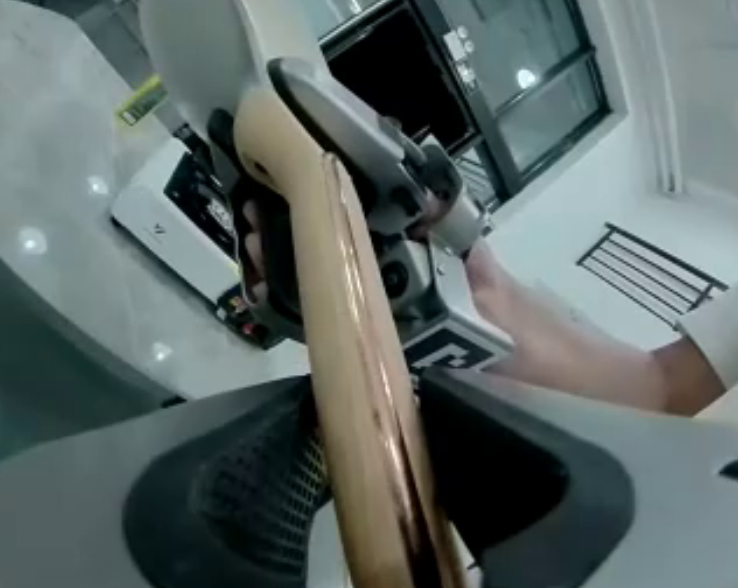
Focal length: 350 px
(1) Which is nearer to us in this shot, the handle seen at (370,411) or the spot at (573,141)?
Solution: The handle seen at (370,411).
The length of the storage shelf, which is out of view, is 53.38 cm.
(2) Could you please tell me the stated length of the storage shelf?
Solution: 53.38 cm
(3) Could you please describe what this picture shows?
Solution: A close-up, tilted view shows a gripper's dark-padded jaws around a long, shiny tan handle-like object, with a person's arm, another mechanical device and a pale room behind it.
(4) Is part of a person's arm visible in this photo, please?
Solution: Yes, part of a person's arm is visible on the right.
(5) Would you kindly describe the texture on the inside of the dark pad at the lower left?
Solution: It has a ridged, grid-like texture.
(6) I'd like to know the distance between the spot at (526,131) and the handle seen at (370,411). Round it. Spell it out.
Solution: Four hundred four centimetres.
